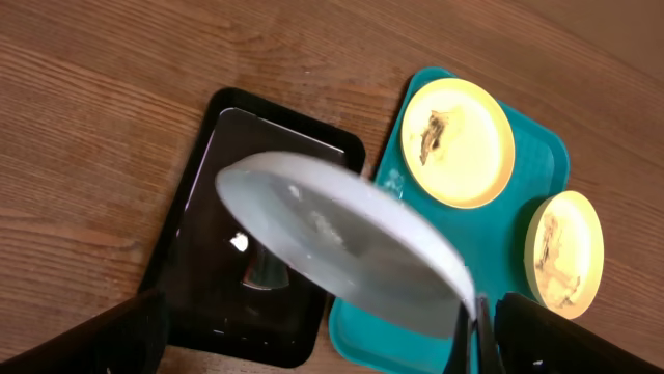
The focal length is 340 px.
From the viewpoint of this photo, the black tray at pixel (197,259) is 37 cm away.
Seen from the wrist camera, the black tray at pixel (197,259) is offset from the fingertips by 15 cm to the left.
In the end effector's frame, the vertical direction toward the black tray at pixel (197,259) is down.
